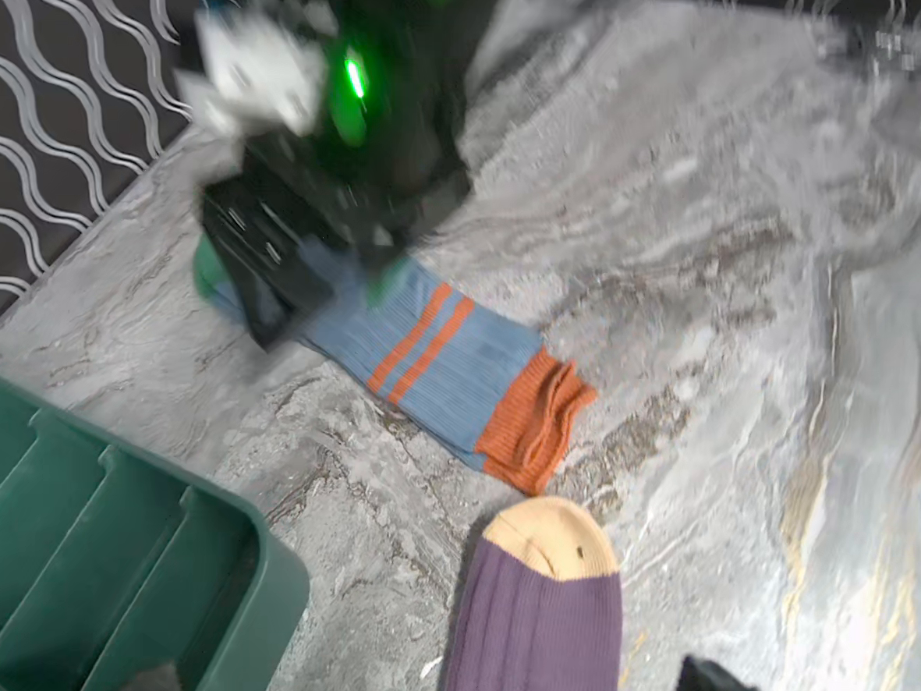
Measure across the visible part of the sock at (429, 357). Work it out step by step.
Real span ≈ 9.1 cm
Edges: (400, 408), (465, 296)
Span in the image = √((465 − 400)² + (408 − 296)²) = 129 px
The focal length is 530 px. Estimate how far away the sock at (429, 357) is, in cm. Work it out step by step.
Distance from the camera = focal length × real span / span in the image = 530 × 9.1 / 129 = 37.4 cm
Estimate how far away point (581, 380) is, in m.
0.338
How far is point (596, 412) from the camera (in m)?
0.332
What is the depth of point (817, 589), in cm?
26.7
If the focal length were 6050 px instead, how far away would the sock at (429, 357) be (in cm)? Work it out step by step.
Distance from the camera = focal length × real span / span in the image = 6050 × 9.1 / 129 = 426.8 cm
